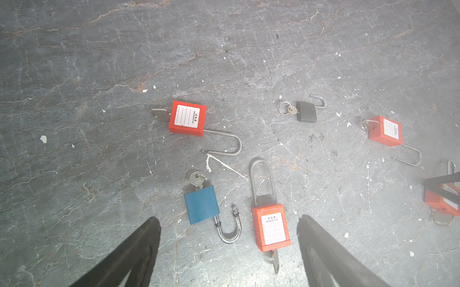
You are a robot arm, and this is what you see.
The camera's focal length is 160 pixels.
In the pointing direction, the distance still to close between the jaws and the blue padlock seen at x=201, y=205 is 0.08 m.
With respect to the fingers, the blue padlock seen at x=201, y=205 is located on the left.
